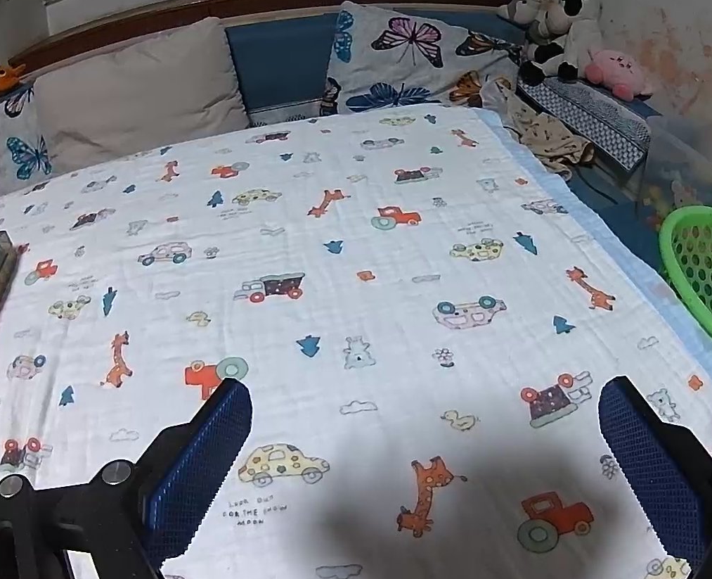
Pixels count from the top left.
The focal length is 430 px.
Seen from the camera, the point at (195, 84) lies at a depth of 1001 millimeters.
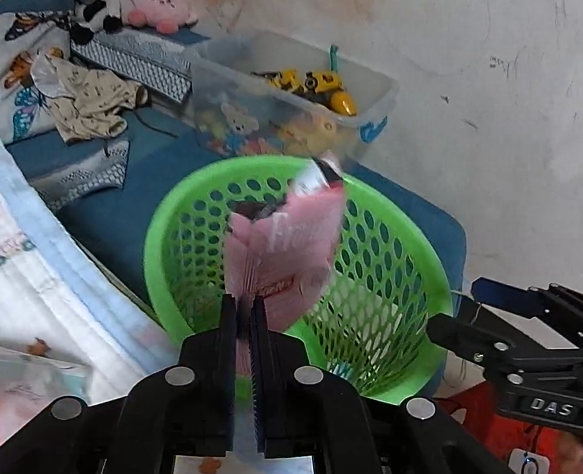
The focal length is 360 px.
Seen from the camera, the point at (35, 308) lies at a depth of 213 millimeters.
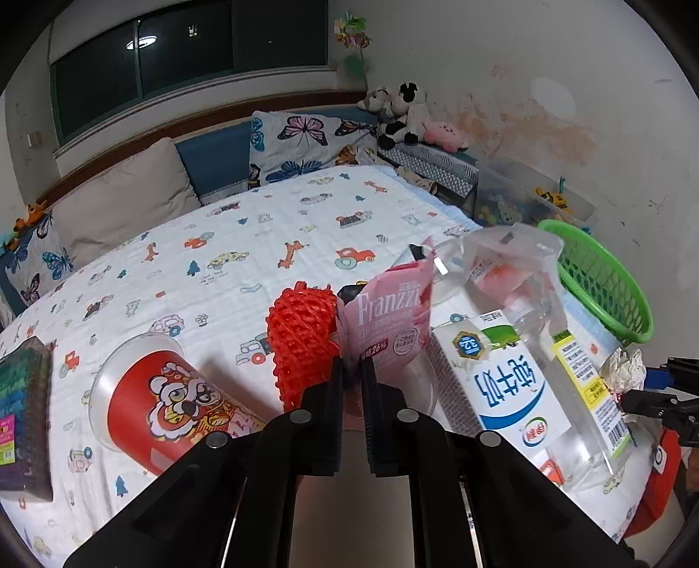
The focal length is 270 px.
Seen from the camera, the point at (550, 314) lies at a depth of 159 millimeters.
